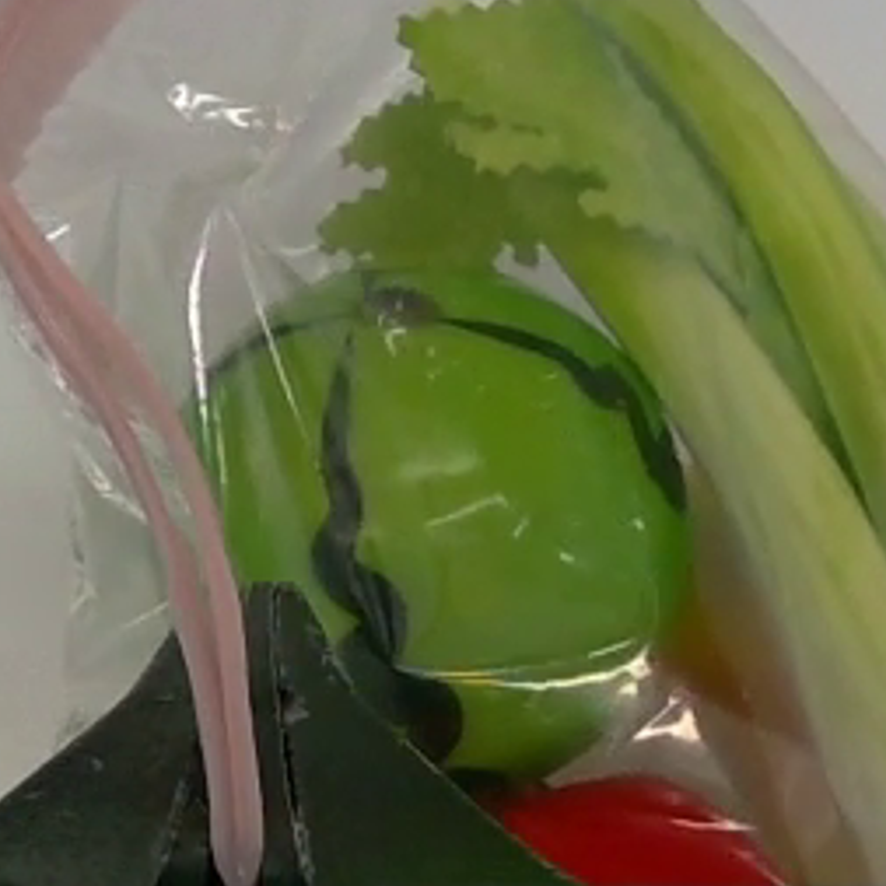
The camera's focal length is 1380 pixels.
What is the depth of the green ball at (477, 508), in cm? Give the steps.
Physical size: about 7.1 cm
Edges: (269, 316), (645, 663)
Size in pixels = sqrt((645 - 269)^2 + (663 - 316)^2) = 512 px
Distance from the camera = focal length * physical size / size in pixels = 1380 * 7.1 / 512 = 19.1 cm
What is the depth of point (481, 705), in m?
0.178
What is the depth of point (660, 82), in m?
0.212
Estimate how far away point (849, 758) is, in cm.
19.0
